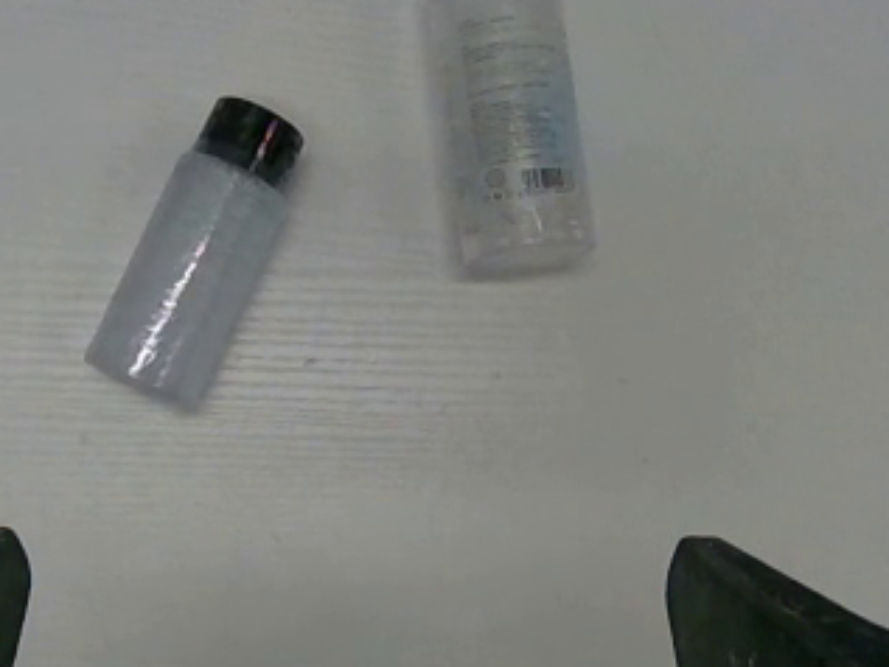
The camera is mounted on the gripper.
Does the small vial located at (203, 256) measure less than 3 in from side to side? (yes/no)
yes
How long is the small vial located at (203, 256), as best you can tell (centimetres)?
9.0
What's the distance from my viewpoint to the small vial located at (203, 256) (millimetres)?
317
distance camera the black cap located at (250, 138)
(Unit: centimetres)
32.1
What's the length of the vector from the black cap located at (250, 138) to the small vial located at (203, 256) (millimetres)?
38
